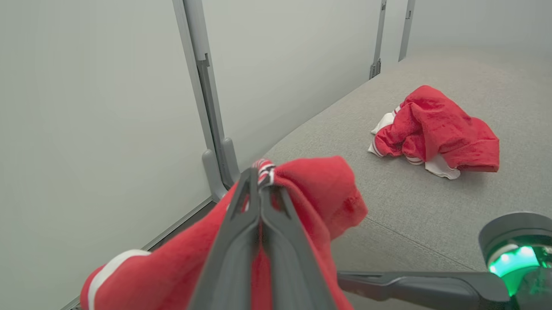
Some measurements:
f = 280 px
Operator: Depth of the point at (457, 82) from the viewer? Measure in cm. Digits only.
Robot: 75.8
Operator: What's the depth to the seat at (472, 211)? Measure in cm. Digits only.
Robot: 39.6
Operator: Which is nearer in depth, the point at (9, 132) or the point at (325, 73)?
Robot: point at (9, 132)
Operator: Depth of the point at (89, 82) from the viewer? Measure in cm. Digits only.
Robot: 52.3
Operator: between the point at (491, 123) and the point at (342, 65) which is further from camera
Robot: point at (342, 65)
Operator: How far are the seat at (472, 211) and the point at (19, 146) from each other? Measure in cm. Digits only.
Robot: 73.8
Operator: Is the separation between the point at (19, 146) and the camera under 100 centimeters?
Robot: Yes.
